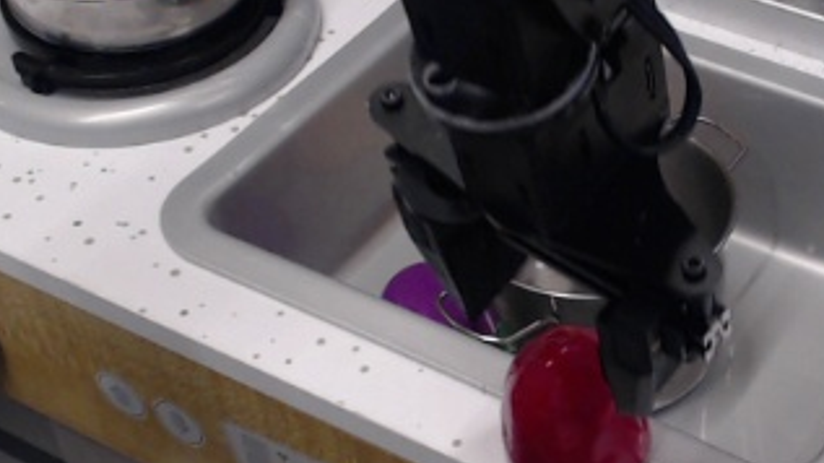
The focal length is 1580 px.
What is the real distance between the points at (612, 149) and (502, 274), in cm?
8.4
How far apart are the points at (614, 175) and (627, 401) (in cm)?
6.3
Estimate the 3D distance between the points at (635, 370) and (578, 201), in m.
0.04
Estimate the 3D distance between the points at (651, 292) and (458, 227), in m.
0.07
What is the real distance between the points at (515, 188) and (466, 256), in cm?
6.6
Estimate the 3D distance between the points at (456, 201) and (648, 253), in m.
0.06
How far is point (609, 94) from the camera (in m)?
0.34
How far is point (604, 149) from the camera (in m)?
0.35
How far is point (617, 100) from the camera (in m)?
0.35
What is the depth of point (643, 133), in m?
0.37
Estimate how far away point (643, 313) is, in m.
0.36
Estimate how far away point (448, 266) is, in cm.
40.7
